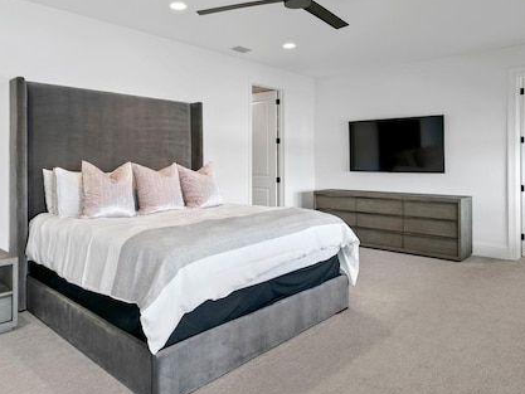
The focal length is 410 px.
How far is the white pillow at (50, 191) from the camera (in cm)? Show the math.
Opposite edges: (48, 169), (52, 214)
Real span: about 37.8 cm
Span in the image = sqrt((52 - 48)^2 + (214 - 169)^2) = 45 px
Depth = focal length * real span / span in the image = 410 * 37.8 / 45 = 344.4 cm
